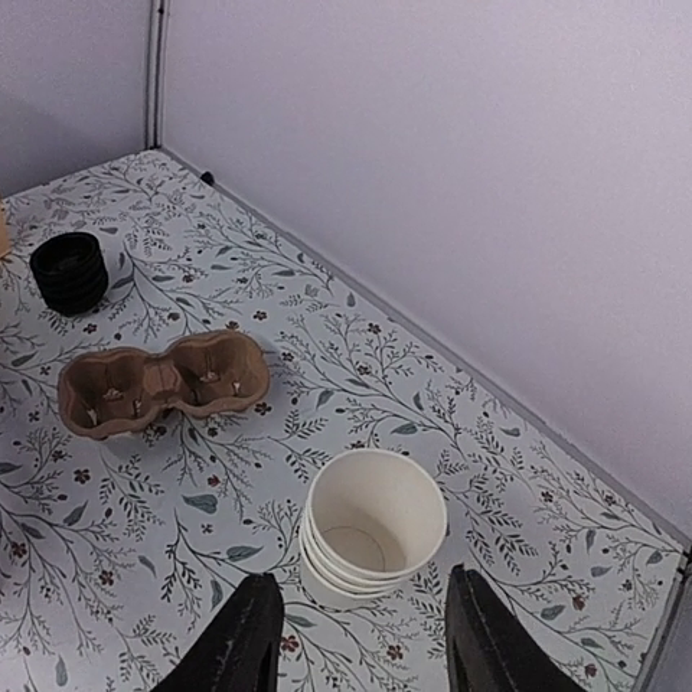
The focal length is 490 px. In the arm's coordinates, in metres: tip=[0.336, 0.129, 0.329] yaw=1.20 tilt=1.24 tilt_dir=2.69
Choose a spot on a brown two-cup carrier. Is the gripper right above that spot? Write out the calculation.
Brown two-cup carrier: at (166, 381)
Where the gripper would land: below the image
Error right in the image: about -0.128 m
Error up in the image: about 0.267 m
Image right, in the arm's axes = (cos(yaw), sin(yaw)) = (cos(1.20), sin(1.20)) = (0.362, 0.932)
Image up, in the arm's axes = (-sin(yaw), cos(yaw)) = (-0.932, 0.362)
Move = error right * image right + error up * image up = -0.128 * (0.362, 0.932) + 0.267 * (-0.932, 0.362) = (-0.295, -0.023) m
New position = tip + move = (0.336, 0.129) + (-0.295, -0.023) = (0.041, 0.106) m
Length of the move = sqrt((-0.295)^2 + (-0.023)^2) = 0.296 m
Lined up (within 0.02 m)? 0.296 >= 0.02, so no
